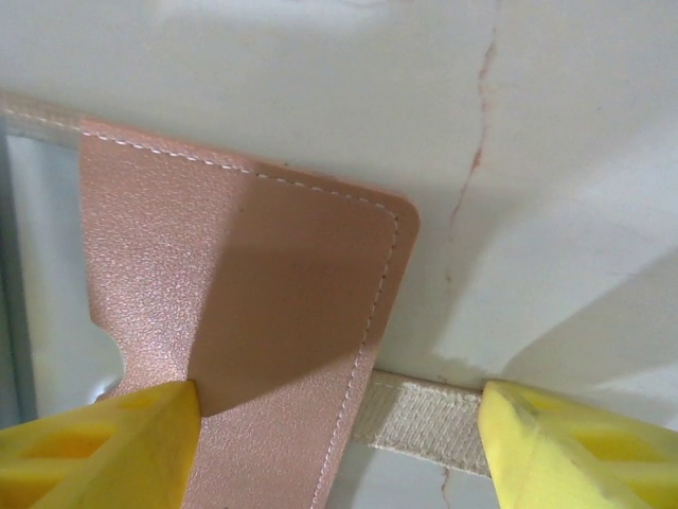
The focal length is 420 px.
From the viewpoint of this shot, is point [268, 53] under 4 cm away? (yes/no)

no

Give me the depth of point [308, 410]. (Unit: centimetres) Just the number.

8.9

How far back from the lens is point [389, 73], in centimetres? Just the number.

6.6

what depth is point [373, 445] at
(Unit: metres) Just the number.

0.099

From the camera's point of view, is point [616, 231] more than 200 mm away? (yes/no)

no

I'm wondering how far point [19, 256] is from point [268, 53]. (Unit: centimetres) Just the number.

6.5

